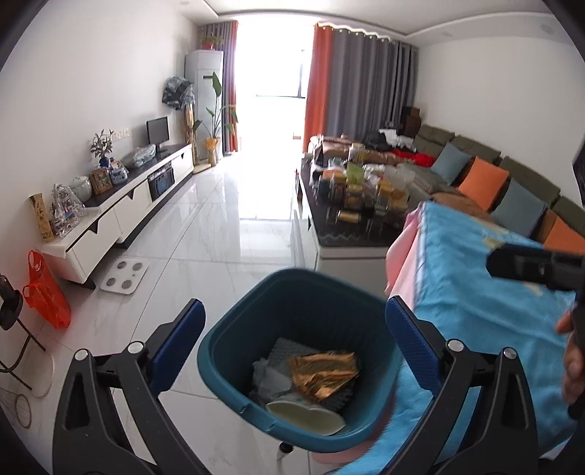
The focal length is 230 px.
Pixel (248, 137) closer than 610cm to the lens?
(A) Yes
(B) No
(A) Yes

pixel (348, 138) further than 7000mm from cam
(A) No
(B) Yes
(A) No

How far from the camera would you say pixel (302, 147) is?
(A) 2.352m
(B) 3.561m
(B) 3.561m

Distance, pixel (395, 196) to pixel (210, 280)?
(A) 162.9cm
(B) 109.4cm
(B) 109.4cm

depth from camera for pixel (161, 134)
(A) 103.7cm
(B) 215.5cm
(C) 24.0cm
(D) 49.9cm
(B) 215.5cm

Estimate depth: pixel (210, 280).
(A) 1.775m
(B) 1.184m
(B) 1.184m

